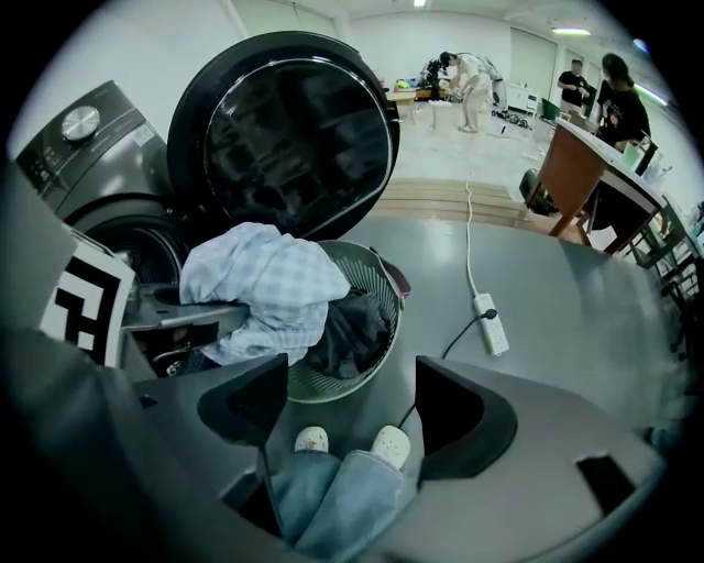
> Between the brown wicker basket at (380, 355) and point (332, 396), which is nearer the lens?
not in view
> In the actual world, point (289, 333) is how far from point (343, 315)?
28.1 cm
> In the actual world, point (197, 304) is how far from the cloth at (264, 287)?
6.8 cm
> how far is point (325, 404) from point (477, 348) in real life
52.9 cm
